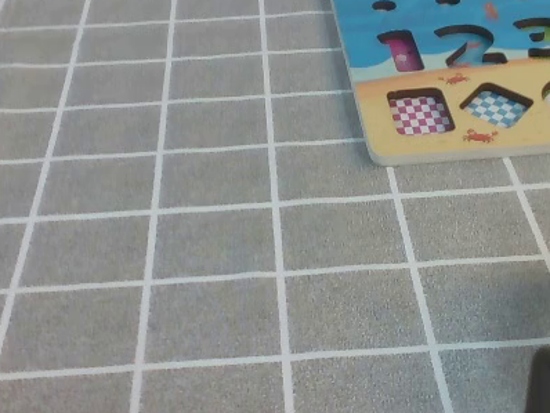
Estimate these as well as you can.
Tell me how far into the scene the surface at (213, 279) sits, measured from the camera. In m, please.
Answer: I'd estimate 0.297 m.
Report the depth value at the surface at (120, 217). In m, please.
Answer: Estimated at 0.327 m.
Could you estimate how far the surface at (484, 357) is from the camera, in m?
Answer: It's 0.261 m away.
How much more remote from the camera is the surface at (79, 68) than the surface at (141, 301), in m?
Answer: The gap is 0.130 m.
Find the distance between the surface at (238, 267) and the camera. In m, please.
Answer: Close to 0.300 m.
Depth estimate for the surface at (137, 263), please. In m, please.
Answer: Close to 0.306 m.
